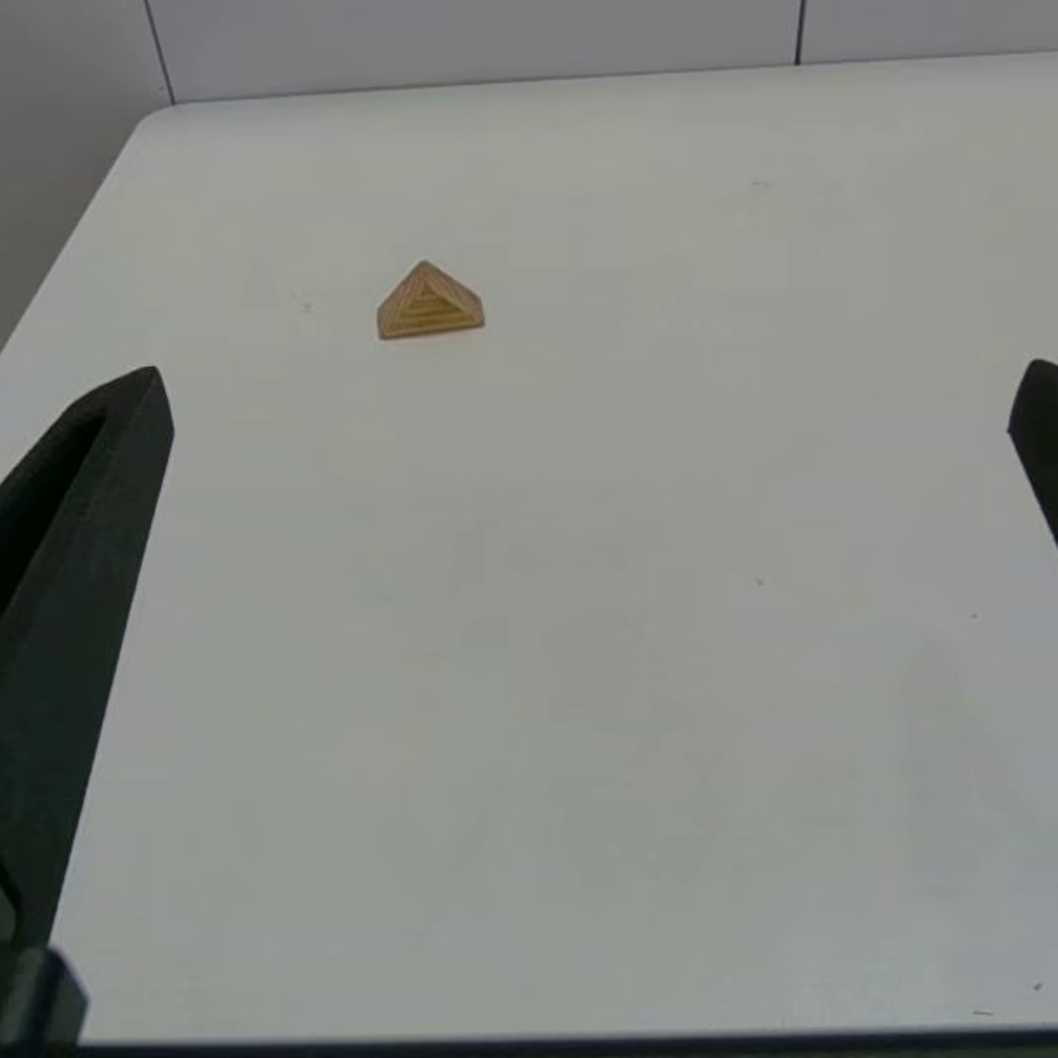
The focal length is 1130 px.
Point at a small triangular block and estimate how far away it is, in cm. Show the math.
Position in the image: (428, 304)
Opposite edges: (383, 303), (470, 292)
Apparent span = √((470 - 383)² + (303 - 292)²) = 88 px
Actual span ≈ 4.0 cm
Depth = focal length · actual span / apparent span = 1130 · 4.0 / 88 = 51.4 cm
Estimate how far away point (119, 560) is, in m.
0.102
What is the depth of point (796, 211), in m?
0.569
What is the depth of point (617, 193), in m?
0.596
